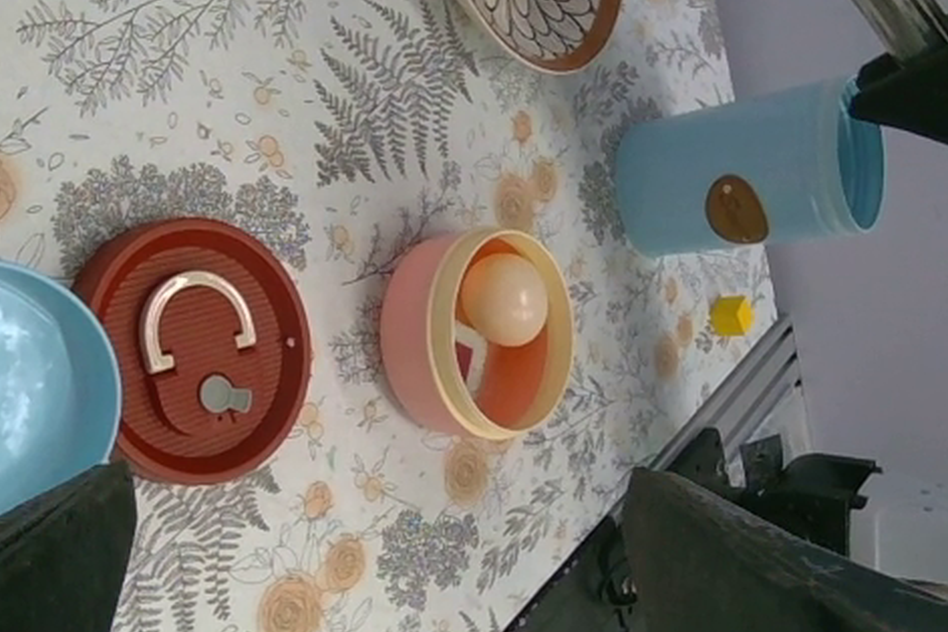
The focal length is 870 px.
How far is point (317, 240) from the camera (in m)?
0.440
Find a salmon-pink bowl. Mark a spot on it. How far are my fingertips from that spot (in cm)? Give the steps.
Where the fingertips would meet: at (379, 490), depth: about 14.9 cm
Salmon-pink bowl: at (433, 401), depth: about 44.8 cm
Forward = object depth - fingertip depth = 44.8 - 14.9 = 29.9 cm
Right of the fingertips: about 2.3 cm
Down from the fingertips: about -0.8 cm
Distance = sqrt(forward^2 + right^2 + down^2) = sqrt(29.9^2 + 2.3^2 + (-0.8)^2) = 30.0 cm
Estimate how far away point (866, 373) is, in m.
0.865
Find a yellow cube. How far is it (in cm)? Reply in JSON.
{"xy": [729, 317], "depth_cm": 75.4}
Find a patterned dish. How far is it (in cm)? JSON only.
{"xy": [546, 21], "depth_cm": 55.7}
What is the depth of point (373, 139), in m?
0.468
